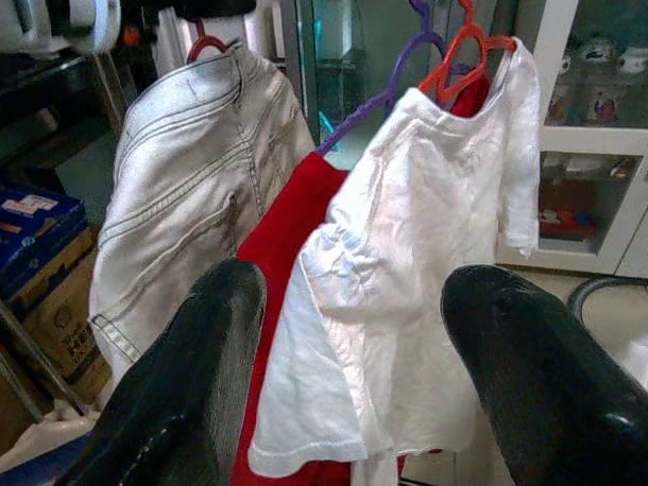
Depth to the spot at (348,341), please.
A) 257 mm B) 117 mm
A

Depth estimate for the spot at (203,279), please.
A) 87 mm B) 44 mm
A

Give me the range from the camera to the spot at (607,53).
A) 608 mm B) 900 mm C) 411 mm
B

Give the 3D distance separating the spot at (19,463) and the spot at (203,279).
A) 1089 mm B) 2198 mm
A

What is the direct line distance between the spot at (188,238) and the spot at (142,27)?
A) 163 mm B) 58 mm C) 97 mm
A

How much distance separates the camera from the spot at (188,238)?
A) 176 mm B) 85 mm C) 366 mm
C

